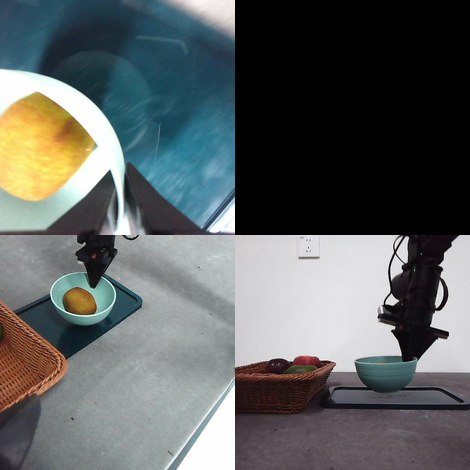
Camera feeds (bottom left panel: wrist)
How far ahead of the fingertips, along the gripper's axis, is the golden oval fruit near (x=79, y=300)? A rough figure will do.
42 centimetres

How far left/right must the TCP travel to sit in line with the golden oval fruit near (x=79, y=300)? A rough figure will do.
left: 12 centimetres

